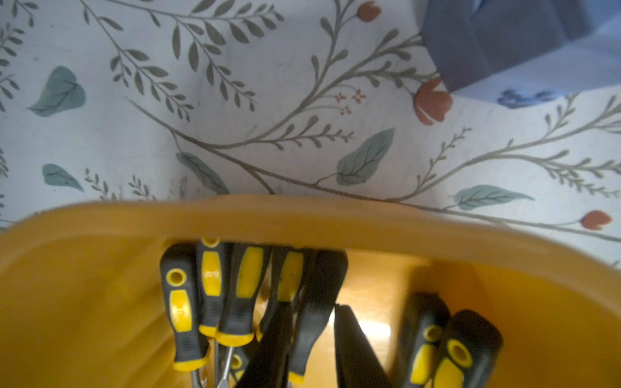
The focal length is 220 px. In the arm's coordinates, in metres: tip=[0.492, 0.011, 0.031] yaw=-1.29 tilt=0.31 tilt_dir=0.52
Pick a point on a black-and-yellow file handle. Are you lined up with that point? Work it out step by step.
Black-and-yellow file handle: at (178, 264)
Going straight down, the gripper lands at: (310, 316)
Error right in the image ≈ -0.057 m
Error up in the image ≈ 0.022 m
Image right, in the arm's axes = (cos(yaw), sin(yaw)) = (cos(-1.29), sin(-1.29)) = (0.277, -0.961)
Image up, in the arm's axes = (-sin(yaw), cos(yaw)) = (0.961, 0.277)
Move = error right * image right + error up * image up = -0.057 * (0.277, -0.961) + 0.022 * (0.961, 0.277) = (0.005, 0.061) m
Target = tip + move = (0.492, 0.011) + (0.005, 0.061) = (0.497, 0.072) m
Distance to move = sqrt(0.005^2 + 0.061^2) = 0.061 m
Lined up (within 0.02 m)? 0.061 >= 0.02, so no
